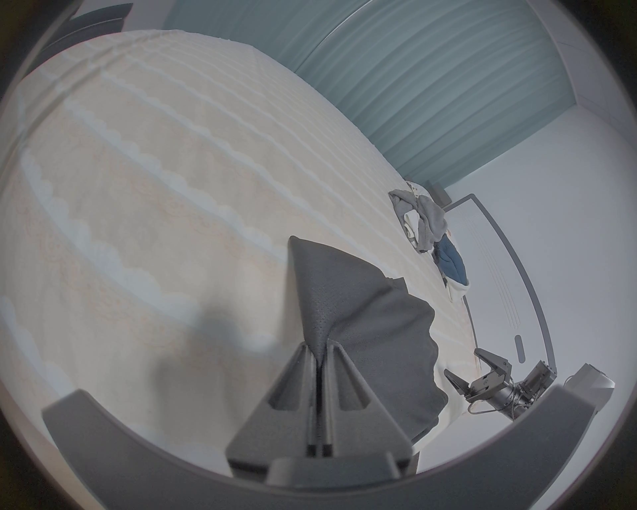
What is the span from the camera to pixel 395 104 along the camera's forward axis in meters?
1.01

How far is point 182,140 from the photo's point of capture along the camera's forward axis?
0.12m

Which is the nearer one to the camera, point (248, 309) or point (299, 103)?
point (248, 309)

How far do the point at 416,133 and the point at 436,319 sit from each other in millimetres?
1527

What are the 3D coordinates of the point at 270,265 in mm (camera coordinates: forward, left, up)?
(137, 37, -8)

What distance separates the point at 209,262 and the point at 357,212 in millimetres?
252

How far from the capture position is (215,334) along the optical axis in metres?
0.09

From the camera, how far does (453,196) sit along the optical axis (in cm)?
134.7

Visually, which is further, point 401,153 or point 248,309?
point 401,153

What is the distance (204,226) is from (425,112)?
1.72m

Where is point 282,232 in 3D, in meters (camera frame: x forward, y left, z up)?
(0.160, 0.033, 0.022)

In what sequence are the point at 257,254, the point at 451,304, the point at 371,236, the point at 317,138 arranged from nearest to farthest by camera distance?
the point at 257,254, the point at 371,236, the point at 317,138, the point at 451,304

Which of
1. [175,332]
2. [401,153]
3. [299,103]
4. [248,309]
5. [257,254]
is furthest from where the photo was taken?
[401,153]

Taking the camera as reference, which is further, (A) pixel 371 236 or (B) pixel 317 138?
(B) pixel 317 138

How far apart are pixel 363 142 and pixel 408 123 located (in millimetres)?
780

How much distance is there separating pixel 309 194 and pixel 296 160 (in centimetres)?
6.6

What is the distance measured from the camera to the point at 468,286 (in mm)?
549

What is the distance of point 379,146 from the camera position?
1.31 m

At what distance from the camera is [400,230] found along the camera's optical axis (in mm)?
440

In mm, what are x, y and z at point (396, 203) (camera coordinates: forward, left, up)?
(510, -256, 166)

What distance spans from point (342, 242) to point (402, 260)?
0.20 metres

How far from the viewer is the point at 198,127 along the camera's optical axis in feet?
0.46

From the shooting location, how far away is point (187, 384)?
65 mm
